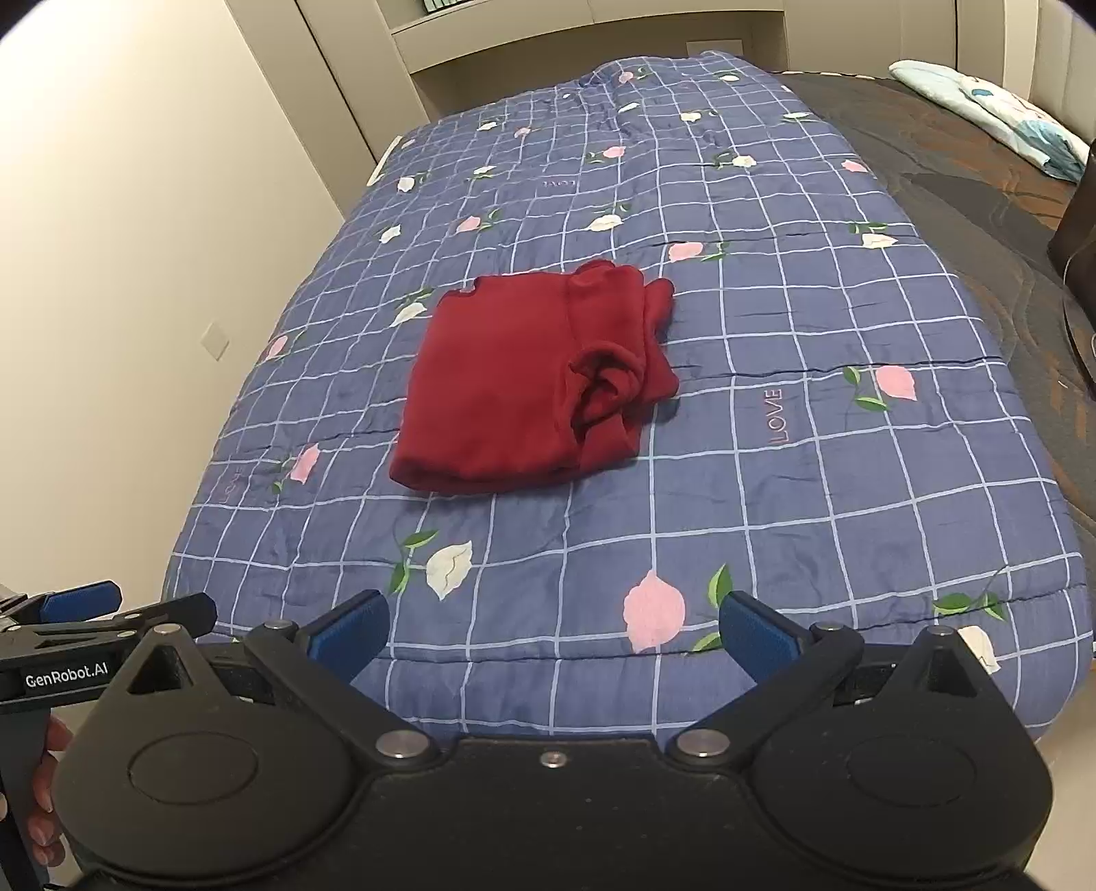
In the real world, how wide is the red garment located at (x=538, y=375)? 23.2 centimeters
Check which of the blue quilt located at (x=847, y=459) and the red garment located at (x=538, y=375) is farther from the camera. The red garment
